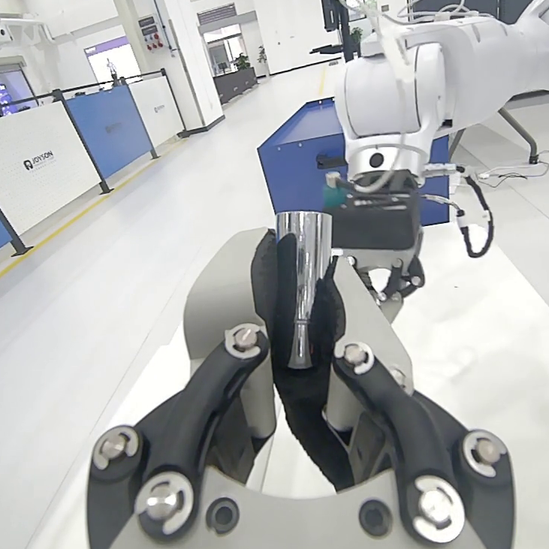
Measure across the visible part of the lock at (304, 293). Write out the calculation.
Actual span ≈ 5.3 cm
Edge pixels: (304, 211), (304, 369)
Span in pixels = 369 - 211 = 158 px
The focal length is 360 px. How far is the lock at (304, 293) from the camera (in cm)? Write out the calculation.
Distance from the camera = focal length · actual span / span in pixels = 360 · 5.3 / 158 = 12.1 cm
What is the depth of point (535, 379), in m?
0.41
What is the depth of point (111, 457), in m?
0.07
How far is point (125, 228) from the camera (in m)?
3.04
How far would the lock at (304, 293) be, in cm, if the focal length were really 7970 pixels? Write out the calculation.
Distance from the camera = focal length · actual span / span in pixels = 7970 · 5.3 / 158 = 267.3 cm
